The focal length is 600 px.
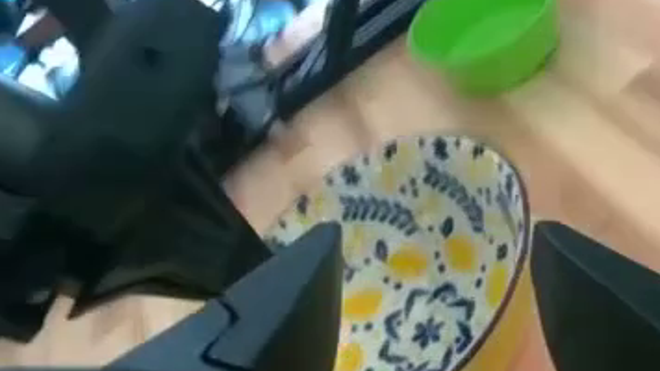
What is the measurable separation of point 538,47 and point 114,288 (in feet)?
1.067

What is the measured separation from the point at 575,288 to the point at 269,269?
4.4cm

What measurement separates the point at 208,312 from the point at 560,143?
345mm

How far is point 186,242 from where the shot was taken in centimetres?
21.8

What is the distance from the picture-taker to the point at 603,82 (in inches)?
15.14

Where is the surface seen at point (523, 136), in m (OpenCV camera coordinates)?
(0.132, -0.033, 0.397)

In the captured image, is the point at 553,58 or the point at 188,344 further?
the point at 553,58

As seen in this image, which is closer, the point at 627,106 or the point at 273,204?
the point at 627,106

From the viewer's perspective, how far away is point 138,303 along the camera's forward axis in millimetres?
541

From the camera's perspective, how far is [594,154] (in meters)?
0.354

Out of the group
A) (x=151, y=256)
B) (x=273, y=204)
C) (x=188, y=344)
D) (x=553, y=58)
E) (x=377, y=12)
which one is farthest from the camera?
(x=377, y=12)

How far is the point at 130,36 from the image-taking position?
17.1 cm

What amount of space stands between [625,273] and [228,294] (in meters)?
0.053

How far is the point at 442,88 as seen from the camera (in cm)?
48.4

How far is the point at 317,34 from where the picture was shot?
0.629 metres

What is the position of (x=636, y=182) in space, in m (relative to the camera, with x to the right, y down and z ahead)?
(0.174, -0.001, 0.325)

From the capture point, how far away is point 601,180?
1.116 feet

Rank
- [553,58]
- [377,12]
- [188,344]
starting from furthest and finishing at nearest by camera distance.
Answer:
[377,12]
[553,58]
[188,344]

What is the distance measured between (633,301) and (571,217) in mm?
284

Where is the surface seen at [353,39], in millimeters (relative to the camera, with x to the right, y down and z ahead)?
(23, -141, 575)

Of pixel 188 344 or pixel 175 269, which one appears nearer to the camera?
pixel 188 344

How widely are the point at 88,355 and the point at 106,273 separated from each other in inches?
14.71

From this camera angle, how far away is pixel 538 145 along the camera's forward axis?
38.5 cm
